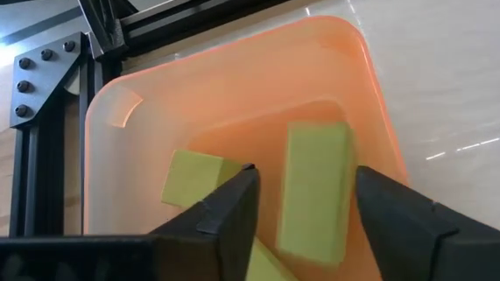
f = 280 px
If a radar at the camera scanned the scene, which of the light green block at <314, 190> or the black frame rail at <52, 73> would give the longer echo delay?
Options: the black frame rail | the light green block
the black frame rail

With only the camera's flash lighting them and equally reflective surfaces, which should I tell someone will look dimmer, the light green block at <314, 190> or the black frame rail at <52, 73>?
Options: the light green block | the black frame rail
the black frame rail

If sunlight bounced off a mirror at the light green block at <314, 190> and landed on the black frame rail at <52, 73>, which way in the frame would the reflected light travel, left or right?
Options: left | right
left

A scanner reads this picture one horizontal line at a time, beginning with the bottom line. Which of the black frame rail at <52, 73> or the light green block at <314, 190> does it reach first?
Options: the light green block | the black frame rail
the light green block

